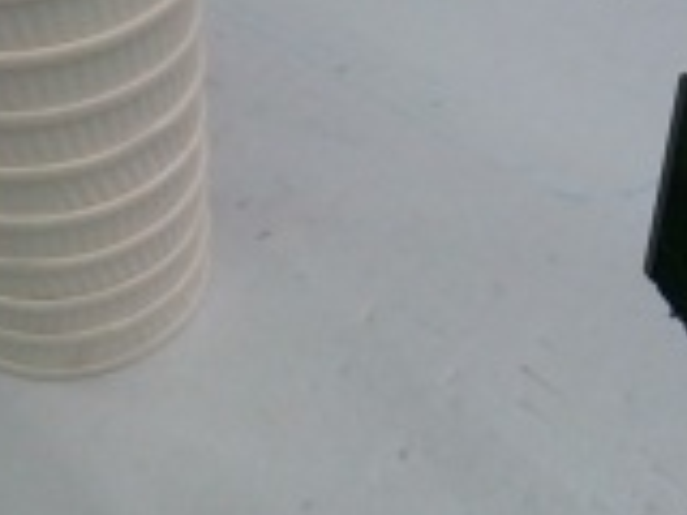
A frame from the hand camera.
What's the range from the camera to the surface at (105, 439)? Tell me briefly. The surface at (105, 439) sits 233 mm from the camera.
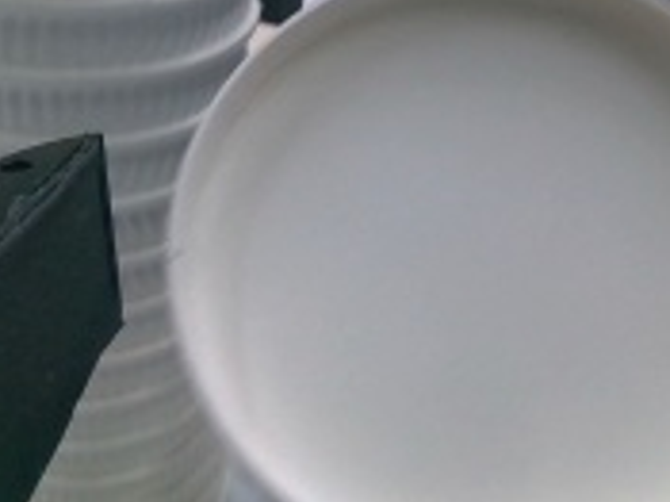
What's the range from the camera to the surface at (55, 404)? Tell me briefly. The surface at (55, 404) sits 88 mm from the camera.
